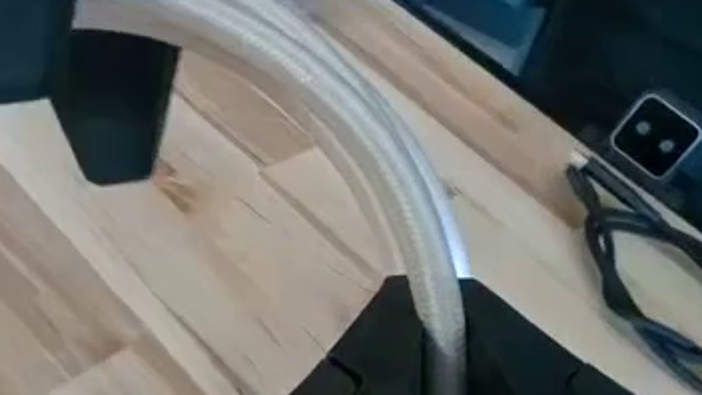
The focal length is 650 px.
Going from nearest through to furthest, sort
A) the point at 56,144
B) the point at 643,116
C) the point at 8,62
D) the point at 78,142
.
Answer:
the point at 8,62
the point at 78,142
the point at 56,144
the point at 643,116

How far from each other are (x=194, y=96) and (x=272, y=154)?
0.051 meters

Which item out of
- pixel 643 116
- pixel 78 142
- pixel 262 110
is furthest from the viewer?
pixel 643 116

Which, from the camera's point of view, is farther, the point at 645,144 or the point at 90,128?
the point at 645,144

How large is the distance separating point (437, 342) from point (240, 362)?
6.10 inches

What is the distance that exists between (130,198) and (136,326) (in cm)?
6.2

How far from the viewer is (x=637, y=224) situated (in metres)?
0.370

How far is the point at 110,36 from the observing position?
0.123 meters

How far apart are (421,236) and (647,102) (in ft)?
1.194

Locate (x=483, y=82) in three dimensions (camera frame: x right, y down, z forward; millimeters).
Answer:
(92, -80, 447)

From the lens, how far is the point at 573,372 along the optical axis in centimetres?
7.1

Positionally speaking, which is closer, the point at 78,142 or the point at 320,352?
the point at 78,142

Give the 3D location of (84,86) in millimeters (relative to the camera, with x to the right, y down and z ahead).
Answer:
(-49, -20, 121)

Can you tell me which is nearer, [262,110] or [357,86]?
[357,86]

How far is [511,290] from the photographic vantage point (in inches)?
11.90

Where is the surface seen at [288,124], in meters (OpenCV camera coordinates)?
(-0.032, -0.037, 0.336)

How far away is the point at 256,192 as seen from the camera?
292mm

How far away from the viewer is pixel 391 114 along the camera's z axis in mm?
92

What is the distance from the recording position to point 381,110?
0.091m

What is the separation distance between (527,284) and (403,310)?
0.765 feet

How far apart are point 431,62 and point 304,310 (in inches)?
9.65

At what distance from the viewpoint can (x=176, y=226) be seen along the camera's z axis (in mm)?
262

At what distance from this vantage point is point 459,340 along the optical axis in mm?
85
